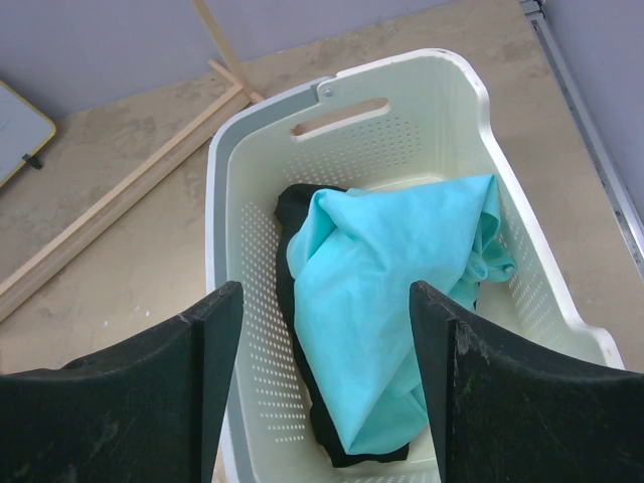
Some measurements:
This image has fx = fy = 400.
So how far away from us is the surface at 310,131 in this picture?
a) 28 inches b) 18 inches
b
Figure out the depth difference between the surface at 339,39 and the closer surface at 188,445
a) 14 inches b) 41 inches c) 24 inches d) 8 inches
c
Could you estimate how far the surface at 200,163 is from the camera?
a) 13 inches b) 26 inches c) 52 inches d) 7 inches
b
